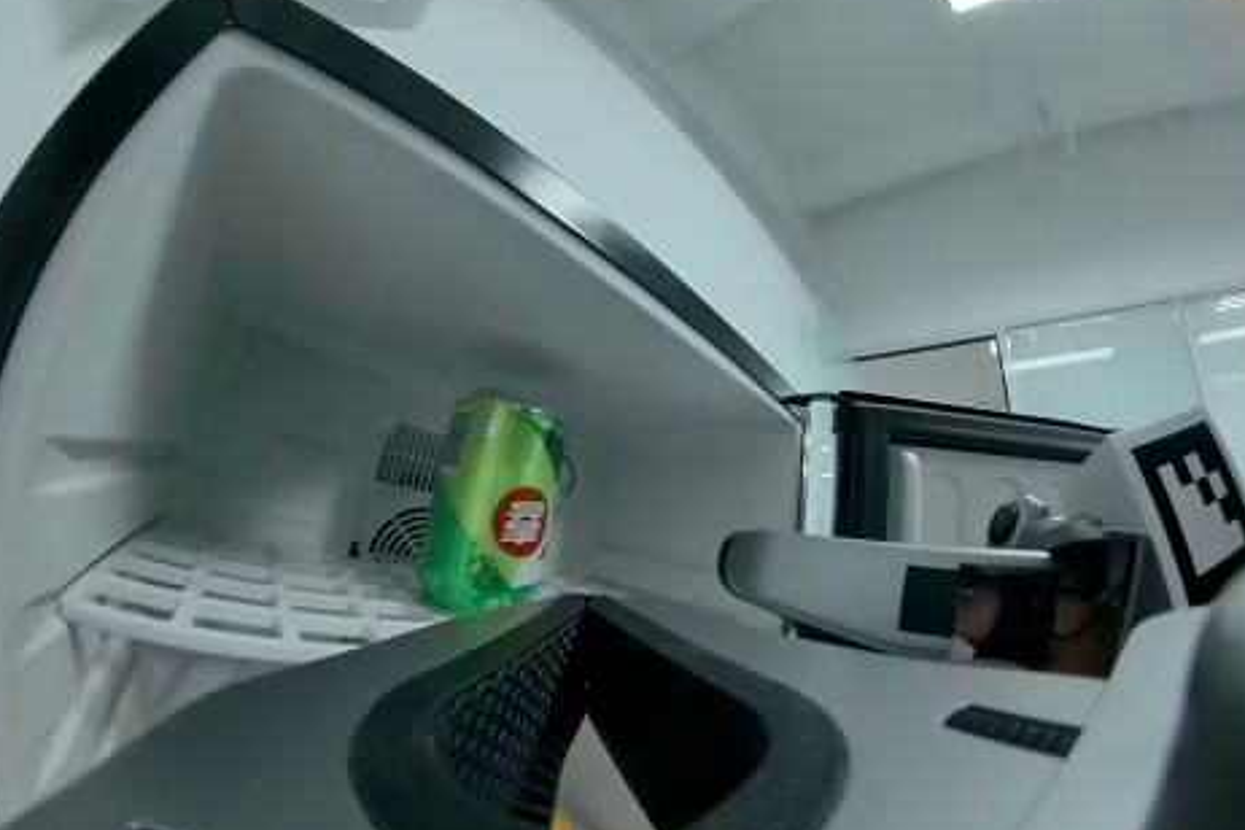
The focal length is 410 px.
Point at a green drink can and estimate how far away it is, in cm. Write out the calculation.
Location: (494, 502)
Edge pixels: (433, 496), (551, 524)
Size in the image = sqrt((551 - 433)^2 + (524 - 496)^2) = 121 px
Real size: about 6.0 cm
Depth = focal length * real size / size in the image = 410 * 6.0 / 121 = 20.3 cm
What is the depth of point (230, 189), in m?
0.110
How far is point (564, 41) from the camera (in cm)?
96.1
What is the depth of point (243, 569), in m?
0.158
